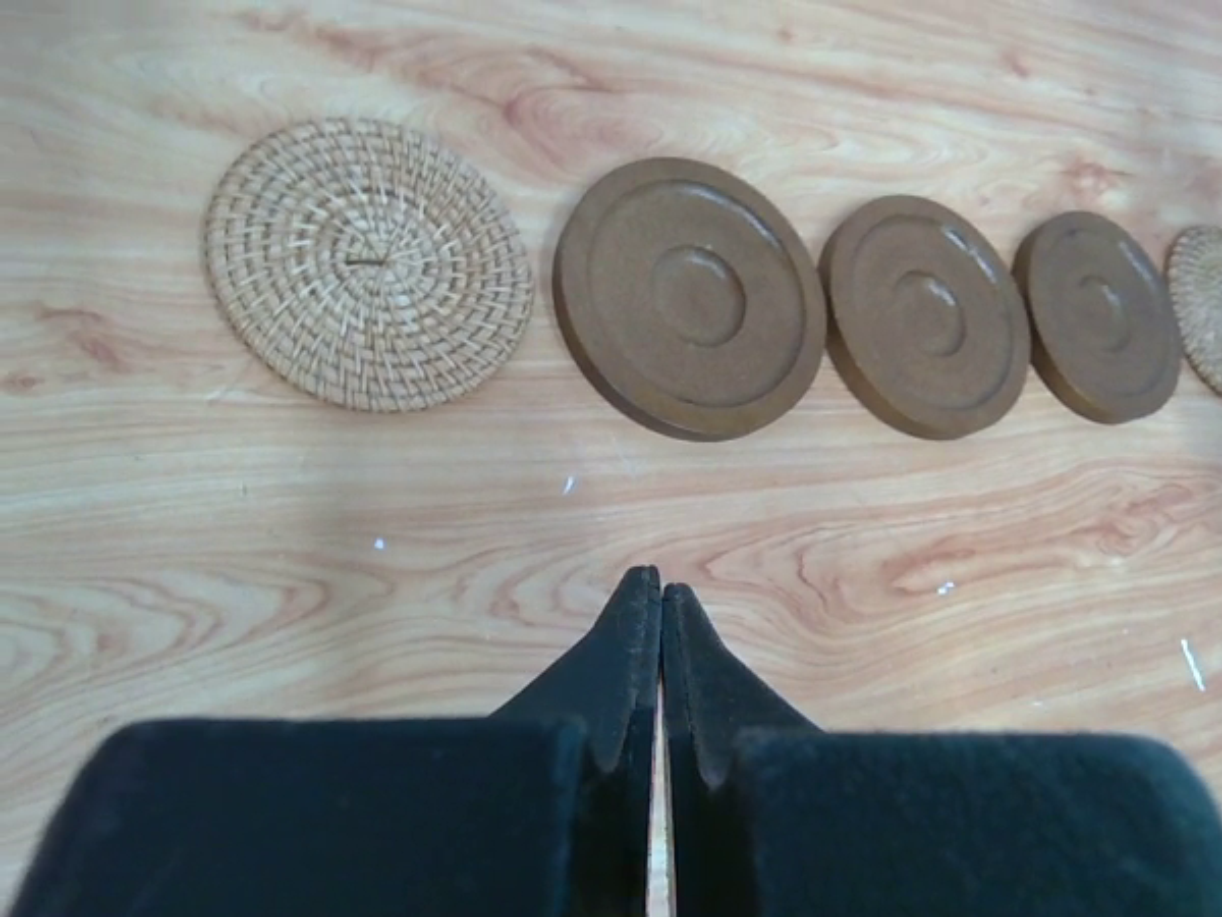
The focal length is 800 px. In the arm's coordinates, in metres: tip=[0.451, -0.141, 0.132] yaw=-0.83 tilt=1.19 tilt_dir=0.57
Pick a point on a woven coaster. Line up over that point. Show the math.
Woven coaster: pixel (369, 265)
Where the gripper would land: (518, 646)
Offset right in the picture ≈ -0.059 m
Offset up in the picture ≈ 0.116 m
Picture right, in the arm's axes = (cos(yaw), sin(yaw)) = (cos(-0.83), sin(-0.83)) = (0.675, -0.738)
Picture up, in the arm's axes = (-sin(yaw), cos(yaw)) = (0.738, 0.675)
Move = offset right * picture right + offset up * picture up = -0.059 * (0.675, -0.738) + 0.116 * (0.738, 0.675) = (0.046, 0.122) m
New position = tip + move = (0.451, -0.141) + (0.046, 0.122) = (0.497, -0.019) m
Length of the move = sqrt(0.046^2 + 0.122^2) = 0.130 m
Lined up to begin with (within 0.02 m)? 0.130 >= 0.02, so no
